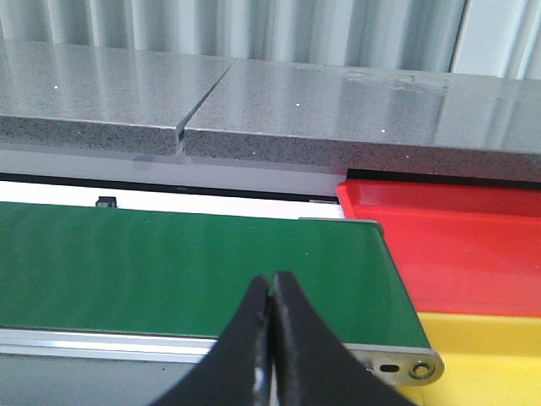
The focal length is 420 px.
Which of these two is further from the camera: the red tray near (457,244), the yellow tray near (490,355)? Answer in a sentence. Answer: It's the red tray.
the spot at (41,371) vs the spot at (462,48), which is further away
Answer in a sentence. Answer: I'd go with the spot at (462,48).
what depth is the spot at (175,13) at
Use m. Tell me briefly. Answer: About 1.016 m from the camera.
